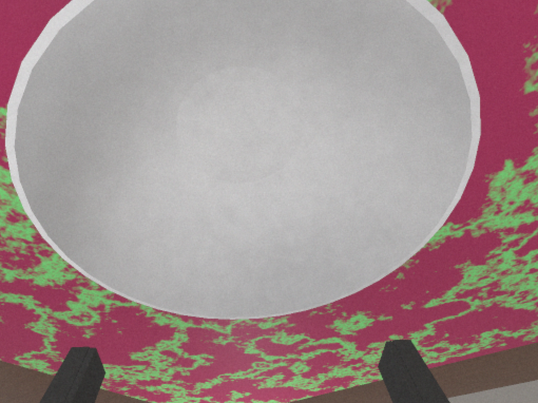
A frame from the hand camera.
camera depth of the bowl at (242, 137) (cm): 21
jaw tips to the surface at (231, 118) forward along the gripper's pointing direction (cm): 14
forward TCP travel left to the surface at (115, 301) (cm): 20
